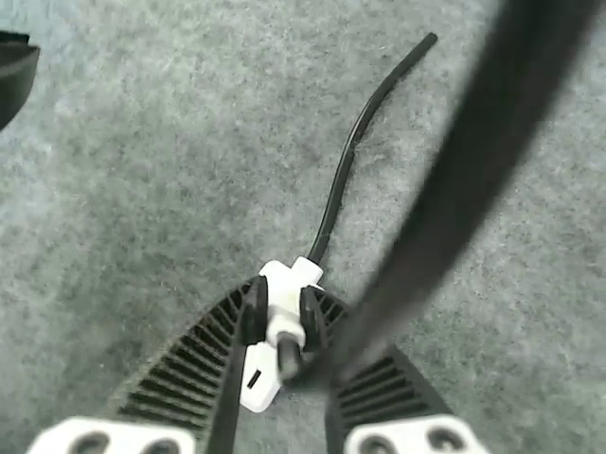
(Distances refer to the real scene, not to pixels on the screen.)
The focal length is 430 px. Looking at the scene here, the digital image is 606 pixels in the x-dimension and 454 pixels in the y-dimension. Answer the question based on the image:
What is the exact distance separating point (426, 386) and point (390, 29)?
0.173 m

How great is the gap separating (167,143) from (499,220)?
0.485 feet

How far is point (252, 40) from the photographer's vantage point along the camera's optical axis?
204 mm

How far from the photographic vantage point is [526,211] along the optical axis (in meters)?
0.184

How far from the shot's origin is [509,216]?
0.183 metres

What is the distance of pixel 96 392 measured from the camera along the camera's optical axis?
0.164m

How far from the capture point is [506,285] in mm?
177

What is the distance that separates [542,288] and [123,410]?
0.164 metres

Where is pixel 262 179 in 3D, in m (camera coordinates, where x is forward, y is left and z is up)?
(0.186, 0.015, 0.019)

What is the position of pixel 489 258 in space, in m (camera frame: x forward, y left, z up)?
(0.179, -0.079, -0.015)

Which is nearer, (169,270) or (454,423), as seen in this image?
(454,423)

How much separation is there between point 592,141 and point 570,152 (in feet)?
0.040

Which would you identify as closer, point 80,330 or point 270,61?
point 80,330

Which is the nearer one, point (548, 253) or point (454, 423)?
point (454, 423)

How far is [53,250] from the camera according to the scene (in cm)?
18.0

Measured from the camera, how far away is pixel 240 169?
0.615ft

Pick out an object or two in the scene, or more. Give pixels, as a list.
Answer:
- white plug (283, 283)

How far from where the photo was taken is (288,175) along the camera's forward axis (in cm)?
18.7
